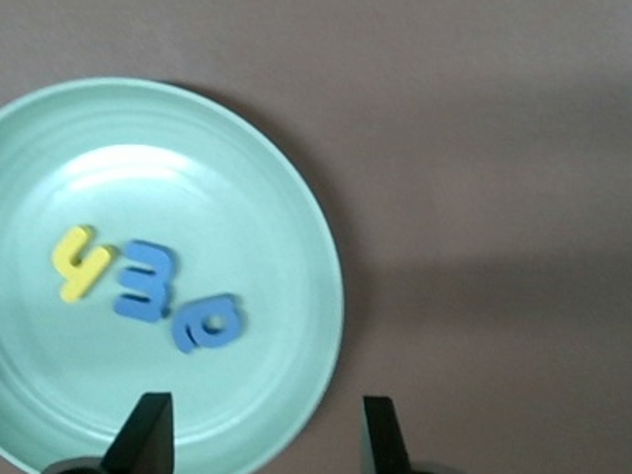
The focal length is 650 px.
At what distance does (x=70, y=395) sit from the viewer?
0.33 metres

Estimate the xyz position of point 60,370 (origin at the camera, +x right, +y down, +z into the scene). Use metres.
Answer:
(-0.128, 0.067, 0.325)

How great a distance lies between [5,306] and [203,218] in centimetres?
11.0

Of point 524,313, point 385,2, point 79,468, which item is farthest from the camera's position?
point 524,313

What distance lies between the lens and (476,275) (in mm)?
310

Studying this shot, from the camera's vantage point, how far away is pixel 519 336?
0.32 meters

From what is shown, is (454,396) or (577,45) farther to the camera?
(454,396)

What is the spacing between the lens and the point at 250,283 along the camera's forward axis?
31.1 cm

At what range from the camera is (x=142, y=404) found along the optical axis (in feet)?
0.50

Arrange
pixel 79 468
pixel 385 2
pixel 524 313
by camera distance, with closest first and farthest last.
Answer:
1. pixel 79 468
2. pixel 385 2
3. pixel 524 313

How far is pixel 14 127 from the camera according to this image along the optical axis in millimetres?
286

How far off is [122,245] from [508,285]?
18.6 cm

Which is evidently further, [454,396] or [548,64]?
[454,396]

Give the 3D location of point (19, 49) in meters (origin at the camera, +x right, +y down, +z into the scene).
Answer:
(-0.141, -0.089, 0.298)

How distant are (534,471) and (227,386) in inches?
6.28

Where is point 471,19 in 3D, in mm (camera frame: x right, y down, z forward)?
(70, -98, 287)

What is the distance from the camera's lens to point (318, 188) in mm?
305

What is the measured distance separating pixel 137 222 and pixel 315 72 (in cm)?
11.0

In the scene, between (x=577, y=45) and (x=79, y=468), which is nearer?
(x=79, y=468)

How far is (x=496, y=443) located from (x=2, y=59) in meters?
0.30

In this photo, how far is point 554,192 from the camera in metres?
0.30

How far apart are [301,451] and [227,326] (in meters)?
0.08

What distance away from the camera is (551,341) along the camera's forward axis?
315 millimetres
